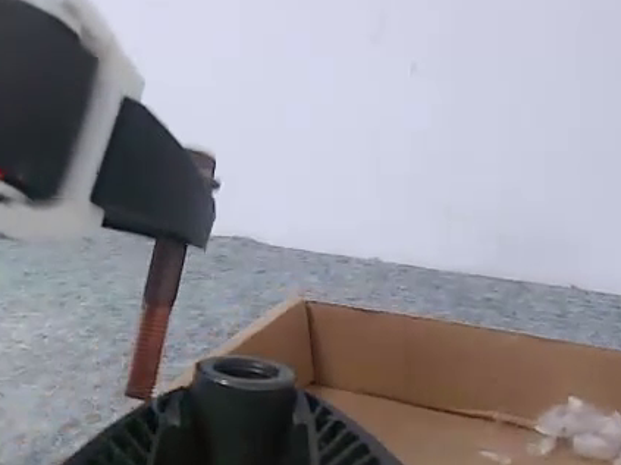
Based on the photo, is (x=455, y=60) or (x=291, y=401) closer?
(x=291, y=401)

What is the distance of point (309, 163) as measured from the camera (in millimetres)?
437

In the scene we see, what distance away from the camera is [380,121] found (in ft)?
1.348

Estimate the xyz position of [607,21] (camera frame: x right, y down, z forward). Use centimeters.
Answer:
(14.8, -10.5, 35.3)

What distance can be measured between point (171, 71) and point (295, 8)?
9.9 cm

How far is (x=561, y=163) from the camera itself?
15.08 inches

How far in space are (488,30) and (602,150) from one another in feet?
0.292

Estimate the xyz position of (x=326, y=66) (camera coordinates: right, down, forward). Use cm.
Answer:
(0.9, -10.1, 41.1)

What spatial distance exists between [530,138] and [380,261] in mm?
118

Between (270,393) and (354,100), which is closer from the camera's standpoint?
(270,393)

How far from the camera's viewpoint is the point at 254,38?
0.421m

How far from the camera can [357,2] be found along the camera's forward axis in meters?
0.392

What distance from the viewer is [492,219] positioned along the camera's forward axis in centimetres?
40.7

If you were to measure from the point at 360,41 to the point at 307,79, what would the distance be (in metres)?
0.040

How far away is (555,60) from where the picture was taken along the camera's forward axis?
36.7 cm

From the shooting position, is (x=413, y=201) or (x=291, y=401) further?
(x=413, y=201)

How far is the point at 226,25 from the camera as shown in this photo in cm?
42.4
